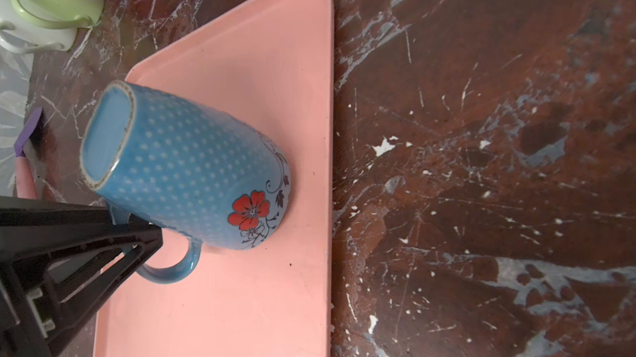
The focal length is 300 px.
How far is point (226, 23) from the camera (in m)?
0.266
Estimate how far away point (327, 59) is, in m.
0.197
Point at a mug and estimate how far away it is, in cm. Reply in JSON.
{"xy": [180, 166], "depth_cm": 14.9}
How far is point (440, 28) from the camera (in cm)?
17.4
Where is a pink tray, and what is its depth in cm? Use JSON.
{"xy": [230, 330], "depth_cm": 23.1}
